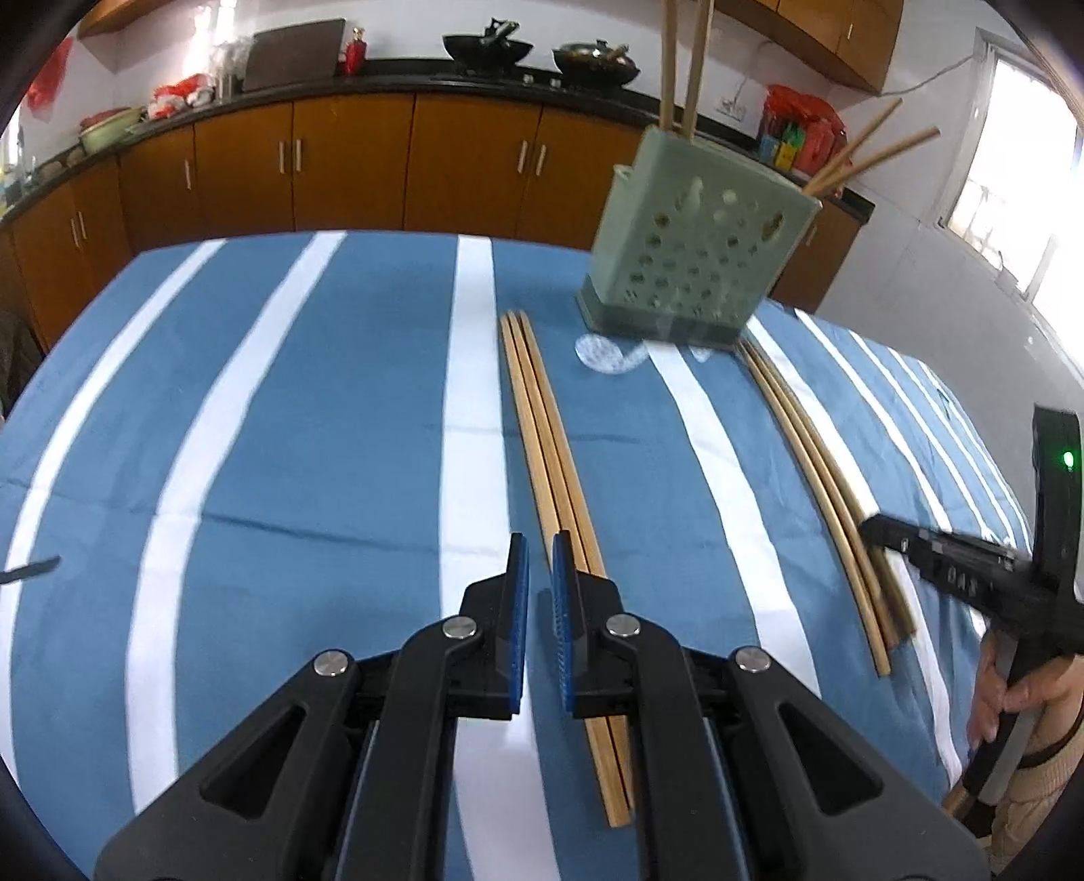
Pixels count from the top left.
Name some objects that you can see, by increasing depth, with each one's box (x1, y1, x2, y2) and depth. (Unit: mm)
- wooden chopstick: [742, 346, 891, 676], 159 mm
- wooden chopstick: [513, 312, 635, 811], 159 mm
- wooden chopstick: [501, 315, 631, 827], 174 mm
- green plastic utensil holder: [577, 127, 821, 348], 224 mm
- wooden chopstick: [744, 342, 900, 651], 233 mm

